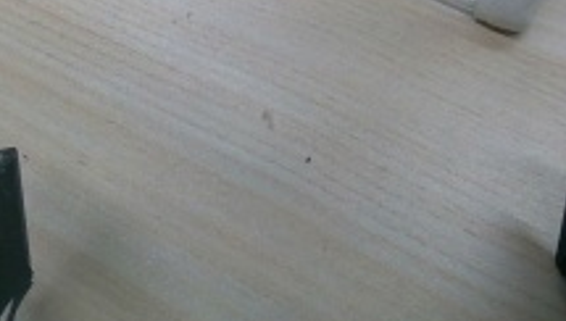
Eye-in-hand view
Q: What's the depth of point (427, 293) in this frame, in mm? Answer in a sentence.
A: In camera coordinates, point (427, 293) has a depth of 101 millimeters.
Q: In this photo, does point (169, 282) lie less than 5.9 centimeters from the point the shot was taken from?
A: Nope
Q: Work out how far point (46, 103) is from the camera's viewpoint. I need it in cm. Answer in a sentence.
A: The estimated depth of point (46, 103) from the camera is 11.7 centimeters.
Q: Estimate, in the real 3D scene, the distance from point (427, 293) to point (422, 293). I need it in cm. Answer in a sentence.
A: Taking depth into account, point (427, 293) and point (422, 293) are 0.1 centimeters apart.
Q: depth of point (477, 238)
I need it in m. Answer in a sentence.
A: The camera is separated from point (477, 238) by 0.105 meters.
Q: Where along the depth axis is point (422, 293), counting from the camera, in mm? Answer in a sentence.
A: From the viewpoint of this photo, point (422, 293) is 101 millimeters away.
